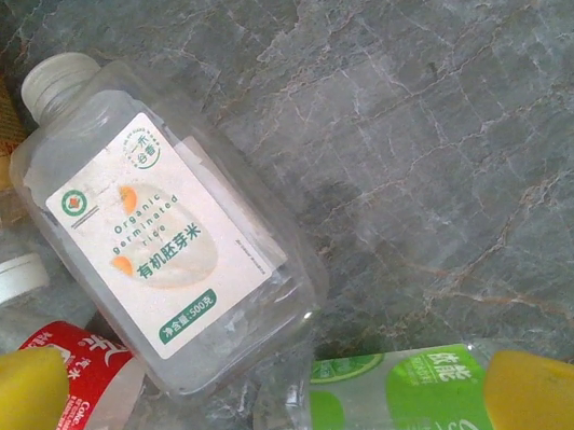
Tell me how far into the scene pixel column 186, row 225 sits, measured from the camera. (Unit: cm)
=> Roughly 17.2 cm
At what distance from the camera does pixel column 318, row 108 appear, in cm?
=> Roughly 21.7 cm
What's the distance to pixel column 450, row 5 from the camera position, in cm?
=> Roughly 20.9 cm
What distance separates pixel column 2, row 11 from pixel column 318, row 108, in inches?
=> Roughly 7.5 in
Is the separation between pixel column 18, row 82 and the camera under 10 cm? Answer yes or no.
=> No
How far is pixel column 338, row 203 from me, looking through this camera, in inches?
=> Roughly 8.6 in
